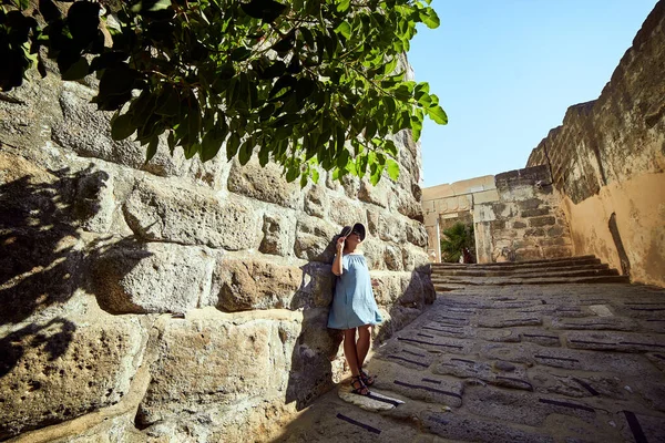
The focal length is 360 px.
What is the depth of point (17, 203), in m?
2.23
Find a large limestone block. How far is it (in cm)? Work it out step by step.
Position in the image: (234, 367)
Edge pixels: (147, 389), (331, 342)
Apparent size = √((331 - 147)² + (389 - 342)²) = 190 px
Real size ≈ 146.6 cm
Distance = focal length × real size / apparent size = 360 × 146.6 / 190 = 277.8 cm
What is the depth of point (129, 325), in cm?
247.3
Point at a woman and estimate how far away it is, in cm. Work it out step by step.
Position in the image: (353, 305)
Edge pixels: (348, 227), (359, 393)
Apparent size = √((359 - 348)² + (393 - 227)²) = 166 px
Real size ≈ 167.4 cm
Distance = focal length × real size / apparent size = 360 × 167.4 / 166 = 363.0 cm
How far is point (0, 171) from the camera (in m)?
2.21
